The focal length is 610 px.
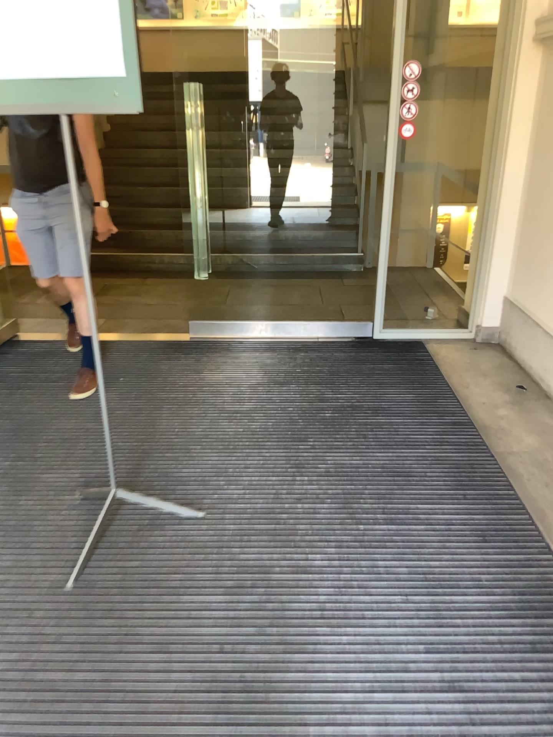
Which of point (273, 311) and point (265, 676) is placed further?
point (273, 311)

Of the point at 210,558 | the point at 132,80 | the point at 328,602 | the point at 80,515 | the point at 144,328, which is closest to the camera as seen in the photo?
the point at 132,80

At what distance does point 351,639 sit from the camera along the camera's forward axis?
1.78 metres

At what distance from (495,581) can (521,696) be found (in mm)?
413

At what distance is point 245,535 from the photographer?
2215mm

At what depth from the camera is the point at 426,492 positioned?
2.46 meters

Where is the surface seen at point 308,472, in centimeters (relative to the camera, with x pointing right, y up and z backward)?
(14, -47, -260)

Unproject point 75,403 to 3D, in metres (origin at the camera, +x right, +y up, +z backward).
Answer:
(-1.04, -0.22, -3.20)

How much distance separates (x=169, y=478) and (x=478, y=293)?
7.85 ft

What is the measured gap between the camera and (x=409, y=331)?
13.6 ft

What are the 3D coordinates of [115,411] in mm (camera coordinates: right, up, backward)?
(-807, -259, -3100)

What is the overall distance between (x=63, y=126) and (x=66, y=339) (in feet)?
4.32

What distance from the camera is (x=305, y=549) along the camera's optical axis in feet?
7.03

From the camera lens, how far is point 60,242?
10.6 feet

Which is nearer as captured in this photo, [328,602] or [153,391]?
[328,602]

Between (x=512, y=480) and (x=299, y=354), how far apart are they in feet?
5.43

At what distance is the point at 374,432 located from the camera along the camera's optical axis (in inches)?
115

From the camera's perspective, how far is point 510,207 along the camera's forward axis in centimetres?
372

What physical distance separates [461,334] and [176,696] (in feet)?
10.1

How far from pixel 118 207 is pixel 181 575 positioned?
3.37 meters

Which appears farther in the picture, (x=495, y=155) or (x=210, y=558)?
(x=495, y=155)

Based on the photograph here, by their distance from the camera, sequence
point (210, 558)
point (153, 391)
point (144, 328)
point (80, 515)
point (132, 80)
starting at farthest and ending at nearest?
1. point (144, 328)
2. point (153, 391)
3. point (80, 515)
4. point (210, 558)
5. point (132, 80)

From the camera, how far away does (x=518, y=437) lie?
9.28ft
